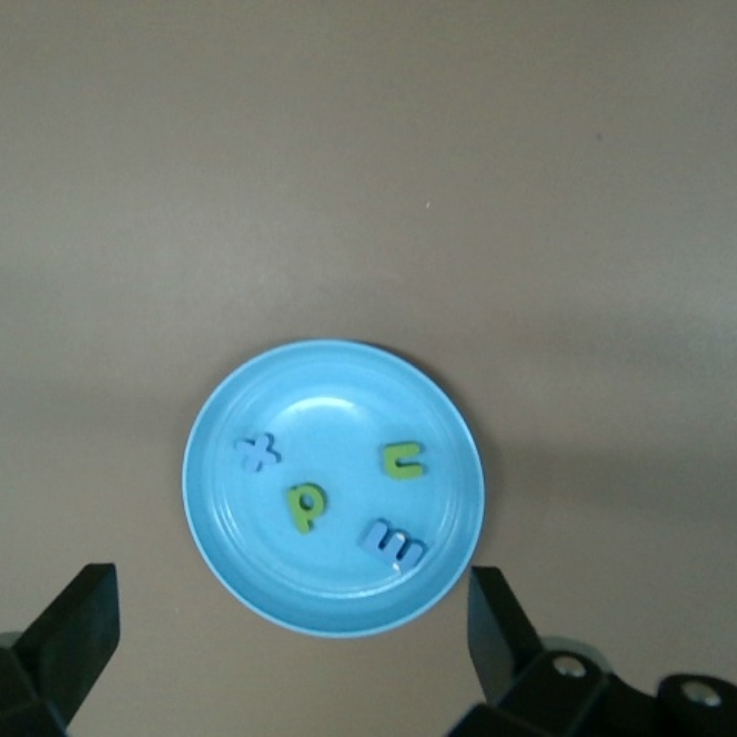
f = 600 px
**How far do the fingertips need to slide left or right to match up with the blue plate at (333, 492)?**
right by 0.5 inches

**Forward distance along the tool axis, fingertips to the blue plate?
A: 6.7 inches B: 9.5 inches**
B

